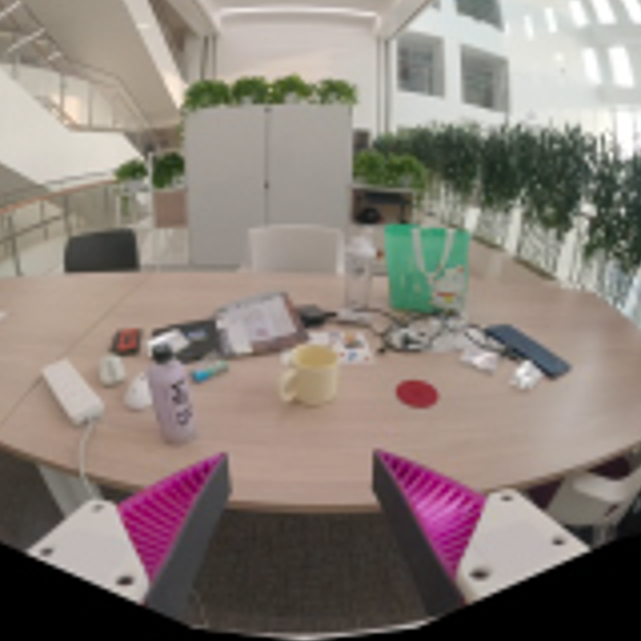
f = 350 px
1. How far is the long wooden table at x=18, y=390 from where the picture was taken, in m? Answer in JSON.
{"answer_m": 0.566}
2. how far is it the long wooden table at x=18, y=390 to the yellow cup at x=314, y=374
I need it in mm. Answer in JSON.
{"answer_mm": 696}
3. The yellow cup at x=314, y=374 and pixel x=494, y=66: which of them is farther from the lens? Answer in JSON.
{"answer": "pixel x=494, y=66"}
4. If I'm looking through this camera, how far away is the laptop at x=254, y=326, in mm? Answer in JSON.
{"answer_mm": 896}
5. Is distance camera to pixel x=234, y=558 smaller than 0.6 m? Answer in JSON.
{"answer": false}
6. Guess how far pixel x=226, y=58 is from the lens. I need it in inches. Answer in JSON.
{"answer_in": 248.0}
